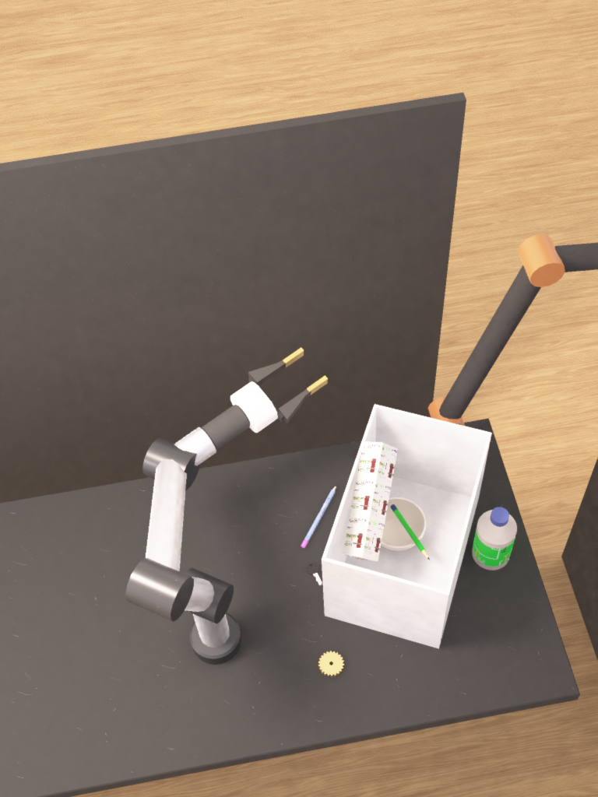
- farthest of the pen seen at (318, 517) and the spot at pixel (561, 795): The spot at pixel (561, 795).
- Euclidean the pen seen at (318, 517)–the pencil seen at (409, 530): 0.17 metres.
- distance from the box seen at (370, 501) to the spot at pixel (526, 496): 1.15 metres.
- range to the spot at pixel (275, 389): 2.49 metres.
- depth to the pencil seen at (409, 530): 1.88 metres.
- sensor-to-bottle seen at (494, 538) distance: 1.80 metres.
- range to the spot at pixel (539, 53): 3.75 metres.
